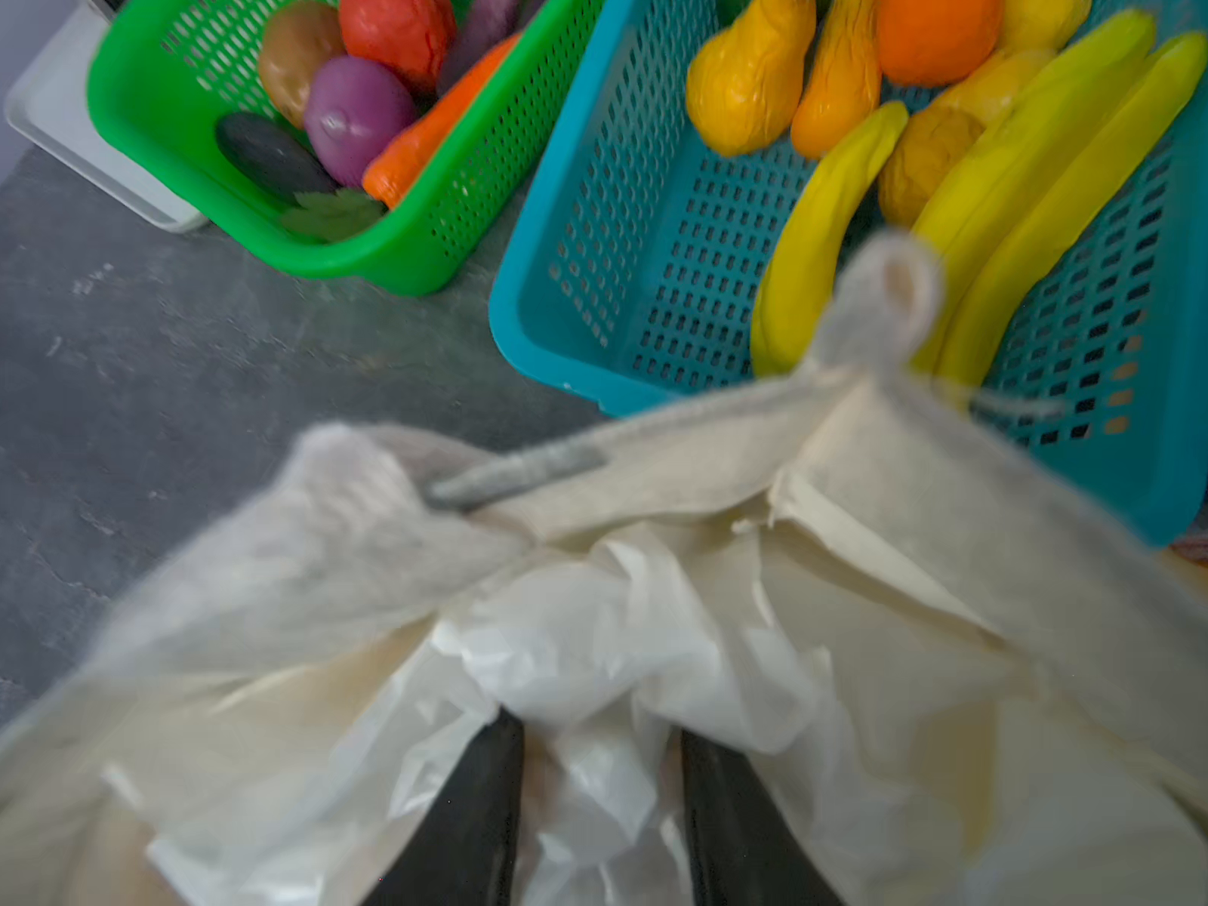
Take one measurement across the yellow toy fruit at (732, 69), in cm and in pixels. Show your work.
Actual span: about 6.4 cm
Edge pixels: (692, 61), (801, 85)
Apparent span = sqrt((801 - 692)^2 + (85 - 61)^2) = 112 px
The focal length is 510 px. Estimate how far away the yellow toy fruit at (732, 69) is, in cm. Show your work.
Distance from the camera = focal length * actual span / apparent span = 510 * 6.4 / 112 = 29.1 cm
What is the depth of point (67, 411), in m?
0.381
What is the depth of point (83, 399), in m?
0.382
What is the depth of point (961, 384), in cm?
25.0
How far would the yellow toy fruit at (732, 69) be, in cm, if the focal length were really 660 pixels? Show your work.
Distance from the camera = focal length * actual span / apparent span = 660 * 6.4 / 112 = 37.7 cm
